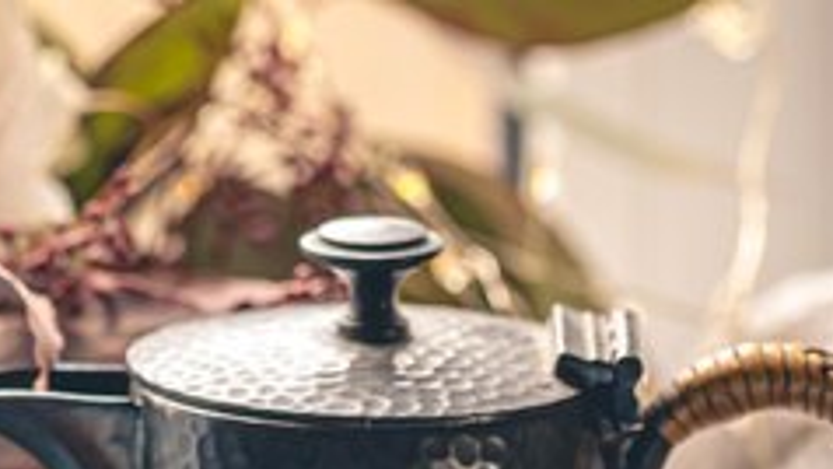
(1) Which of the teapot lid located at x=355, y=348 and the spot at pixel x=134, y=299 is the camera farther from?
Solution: spot at pixel x=134, y=299
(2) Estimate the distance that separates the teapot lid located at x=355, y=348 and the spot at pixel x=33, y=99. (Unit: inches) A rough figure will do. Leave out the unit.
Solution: 6
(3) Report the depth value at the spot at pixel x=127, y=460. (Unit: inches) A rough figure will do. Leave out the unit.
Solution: 31
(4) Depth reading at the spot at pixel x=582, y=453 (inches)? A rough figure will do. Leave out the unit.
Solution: 30
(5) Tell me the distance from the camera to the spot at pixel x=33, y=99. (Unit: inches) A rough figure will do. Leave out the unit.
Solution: 35
